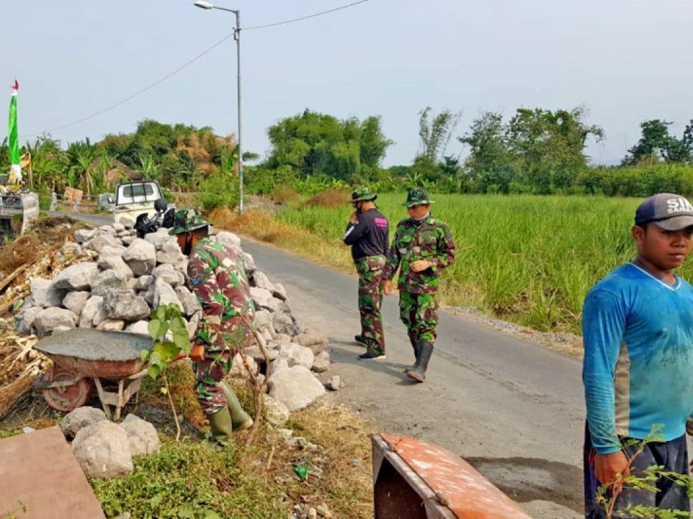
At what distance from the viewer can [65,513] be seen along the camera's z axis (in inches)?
122

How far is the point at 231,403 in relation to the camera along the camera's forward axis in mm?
4550

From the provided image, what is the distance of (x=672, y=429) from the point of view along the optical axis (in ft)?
8.07

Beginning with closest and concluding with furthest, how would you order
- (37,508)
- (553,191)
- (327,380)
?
(37,508)
(327,380)
(553,191)

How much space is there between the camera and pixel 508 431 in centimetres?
514

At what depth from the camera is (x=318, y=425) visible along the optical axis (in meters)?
4.97

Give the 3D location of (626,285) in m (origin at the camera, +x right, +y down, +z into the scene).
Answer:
(1.10, 0.10, 2.38)

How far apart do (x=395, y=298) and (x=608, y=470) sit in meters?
8.20

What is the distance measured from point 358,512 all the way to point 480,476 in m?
1.33

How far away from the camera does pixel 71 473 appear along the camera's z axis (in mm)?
3445

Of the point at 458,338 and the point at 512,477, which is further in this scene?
the point at 458,338

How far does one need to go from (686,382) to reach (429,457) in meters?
1.10

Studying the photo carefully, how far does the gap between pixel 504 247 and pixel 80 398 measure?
9.71 m

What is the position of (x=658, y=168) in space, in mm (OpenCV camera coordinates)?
(16962, -4931, 32895)

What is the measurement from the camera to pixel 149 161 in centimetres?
3997

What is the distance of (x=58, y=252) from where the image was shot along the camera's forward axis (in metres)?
10.1

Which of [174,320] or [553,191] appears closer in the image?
[174,320]

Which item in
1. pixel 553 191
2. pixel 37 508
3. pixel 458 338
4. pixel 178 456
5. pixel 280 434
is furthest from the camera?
pixel 553 191

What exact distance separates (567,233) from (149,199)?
10683mm

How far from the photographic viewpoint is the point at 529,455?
4.69 meters

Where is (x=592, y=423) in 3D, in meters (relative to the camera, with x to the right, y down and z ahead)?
(0.97, 0.65, 2.39)

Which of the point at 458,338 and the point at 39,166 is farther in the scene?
the point at 39,166

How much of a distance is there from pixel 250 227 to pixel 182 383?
15629 millimetres
